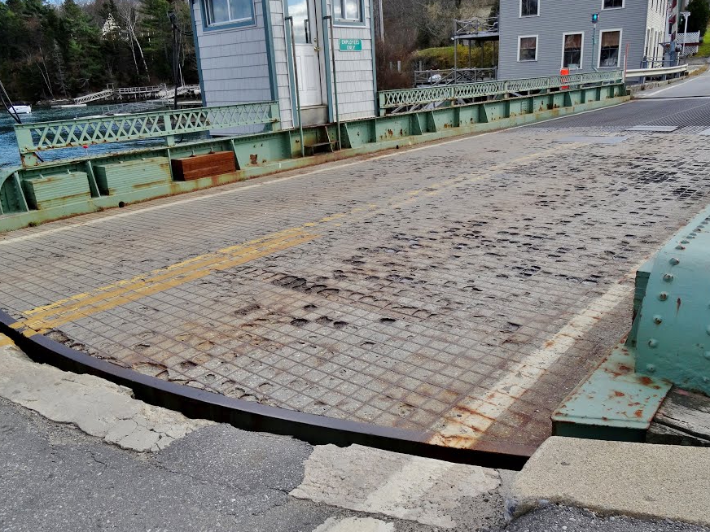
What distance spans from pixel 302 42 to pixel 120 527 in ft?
40.6

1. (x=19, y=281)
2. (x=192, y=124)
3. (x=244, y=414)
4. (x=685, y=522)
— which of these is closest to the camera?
(x=685, y=522)

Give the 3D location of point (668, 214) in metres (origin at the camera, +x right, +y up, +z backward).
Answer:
(3.81, 0.63, -7.07)

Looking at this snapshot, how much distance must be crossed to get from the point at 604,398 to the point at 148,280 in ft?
14.2

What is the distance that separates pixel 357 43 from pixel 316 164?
12.5 ft

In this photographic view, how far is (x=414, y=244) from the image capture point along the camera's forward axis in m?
6.37

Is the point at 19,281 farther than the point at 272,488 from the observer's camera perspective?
Yes

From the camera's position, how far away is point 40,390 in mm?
3671

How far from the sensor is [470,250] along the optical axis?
6060 mm

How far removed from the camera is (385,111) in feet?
53.7

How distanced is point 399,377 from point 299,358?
71 cm

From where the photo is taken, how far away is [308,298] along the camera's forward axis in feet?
16.2

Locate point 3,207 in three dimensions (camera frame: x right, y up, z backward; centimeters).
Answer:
(-496, 84, -819)

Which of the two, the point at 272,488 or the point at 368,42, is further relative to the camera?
the point at 368,42

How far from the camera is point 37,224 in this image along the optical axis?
836 cm

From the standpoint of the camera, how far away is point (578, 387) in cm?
286

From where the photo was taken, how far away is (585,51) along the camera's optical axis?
35.3 metres

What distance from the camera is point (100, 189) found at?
9.31m

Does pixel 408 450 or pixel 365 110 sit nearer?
pixel 408 450

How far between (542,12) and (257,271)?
3717 cm

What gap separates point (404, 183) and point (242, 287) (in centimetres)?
513

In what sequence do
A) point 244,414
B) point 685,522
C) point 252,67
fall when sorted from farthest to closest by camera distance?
point 252,67 > point 244,414 > point 685,522

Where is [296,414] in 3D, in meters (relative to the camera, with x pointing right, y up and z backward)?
(-0.32, -0.81, -3.20)
